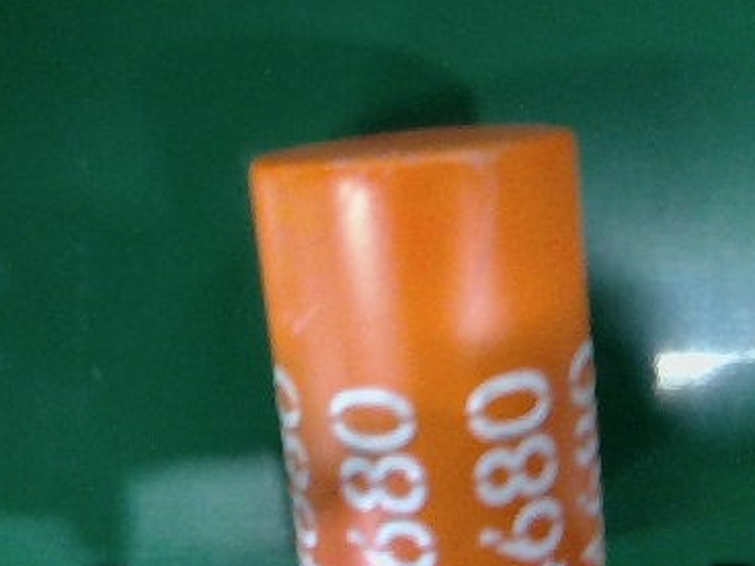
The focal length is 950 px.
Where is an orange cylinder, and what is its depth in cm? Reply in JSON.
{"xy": [421, 251], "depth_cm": 11.8}
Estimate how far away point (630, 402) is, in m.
0.164
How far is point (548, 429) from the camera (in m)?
0.126
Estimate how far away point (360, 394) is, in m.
0.124
